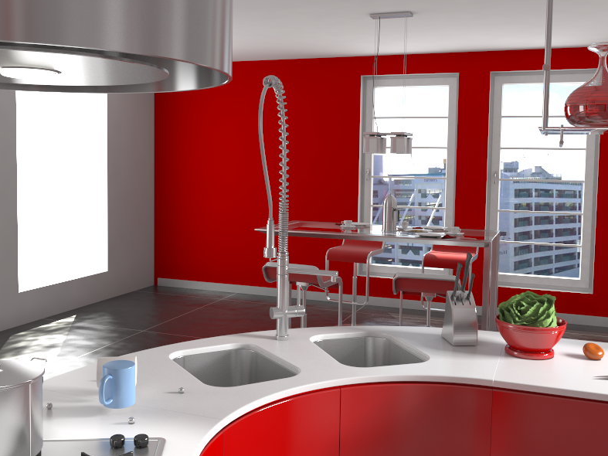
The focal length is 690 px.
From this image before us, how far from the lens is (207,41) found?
95 centimetres

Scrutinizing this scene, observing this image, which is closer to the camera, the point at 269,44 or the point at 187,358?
the point at 187,358

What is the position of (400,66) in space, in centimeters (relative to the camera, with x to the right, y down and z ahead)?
(98, -164, 694)

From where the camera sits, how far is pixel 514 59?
656 cm

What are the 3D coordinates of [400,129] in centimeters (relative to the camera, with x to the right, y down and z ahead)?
(101, -103, 712)

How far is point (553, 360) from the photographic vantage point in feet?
7.42

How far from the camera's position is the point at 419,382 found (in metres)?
2.10

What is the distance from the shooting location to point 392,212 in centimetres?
508

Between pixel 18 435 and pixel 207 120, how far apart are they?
6.64 meters

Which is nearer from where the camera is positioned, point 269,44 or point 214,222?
point 269,44

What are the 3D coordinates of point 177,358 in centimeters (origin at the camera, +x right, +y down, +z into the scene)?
(-42, 43, 229)

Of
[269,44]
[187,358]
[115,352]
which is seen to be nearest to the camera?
[187,358]

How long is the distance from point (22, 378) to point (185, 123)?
265 inches

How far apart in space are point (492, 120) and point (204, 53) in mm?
6249

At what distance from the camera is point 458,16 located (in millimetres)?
5072

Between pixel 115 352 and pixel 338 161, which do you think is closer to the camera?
pixel 115 352

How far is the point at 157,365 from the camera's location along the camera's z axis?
2.13m

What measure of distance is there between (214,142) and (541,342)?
5.94 m

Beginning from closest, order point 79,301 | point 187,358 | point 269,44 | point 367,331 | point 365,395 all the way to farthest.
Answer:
point 365,395 < point 187,358 < point 367,331 < point 269,44 < point 79,301

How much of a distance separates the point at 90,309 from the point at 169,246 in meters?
1.48

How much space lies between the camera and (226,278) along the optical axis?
7.84 meters

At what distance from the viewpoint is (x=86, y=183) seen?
288 inches

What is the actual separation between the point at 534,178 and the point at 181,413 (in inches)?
223
